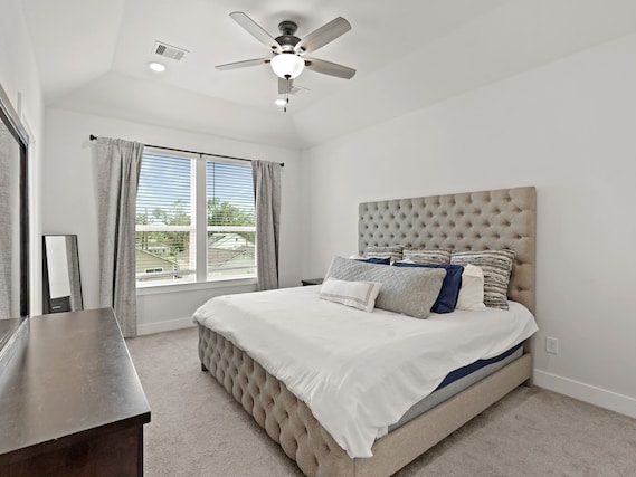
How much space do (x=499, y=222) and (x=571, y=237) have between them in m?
0.53

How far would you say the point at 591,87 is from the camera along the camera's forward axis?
107 inches

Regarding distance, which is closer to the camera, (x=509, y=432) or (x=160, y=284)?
(x=509, y=432)

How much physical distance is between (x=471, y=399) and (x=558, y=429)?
2.07 feet

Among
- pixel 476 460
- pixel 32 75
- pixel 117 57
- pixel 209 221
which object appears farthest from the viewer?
pixel 209 221

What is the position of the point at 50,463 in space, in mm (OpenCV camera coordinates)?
(-631, 530, 794)

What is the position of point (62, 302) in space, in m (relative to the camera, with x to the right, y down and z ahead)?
(-2.56, 0.64, 3.37)

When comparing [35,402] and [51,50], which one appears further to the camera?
[51,50]

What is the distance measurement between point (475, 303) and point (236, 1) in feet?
9.24

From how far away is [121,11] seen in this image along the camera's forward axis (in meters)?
2.38

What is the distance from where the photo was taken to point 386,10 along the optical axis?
2.55 metres

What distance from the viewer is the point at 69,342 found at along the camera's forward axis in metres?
1.47

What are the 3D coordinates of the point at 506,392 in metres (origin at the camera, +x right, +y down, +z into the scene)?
(1.41, 1.15, 2.66)

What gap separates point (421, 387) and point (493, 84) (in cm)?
281

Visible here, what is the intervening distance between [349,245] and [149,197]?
2657 millimetres

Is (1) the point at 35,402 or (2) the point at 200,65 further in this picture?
(2) the point at 200,65

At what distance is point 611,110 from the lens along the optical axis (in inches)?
103

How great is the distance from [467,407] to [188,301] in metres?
3.52

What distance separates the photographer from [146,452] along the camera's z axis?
197cm

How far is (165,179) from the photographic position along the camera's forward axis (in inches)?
172

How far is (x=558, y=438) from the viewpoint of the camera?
7.28ft

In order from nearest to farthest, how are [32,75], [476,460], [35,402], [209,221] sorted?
[35,402]
[476,460]
[32,75]
[209,221]

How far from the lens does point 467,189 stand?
3454mm
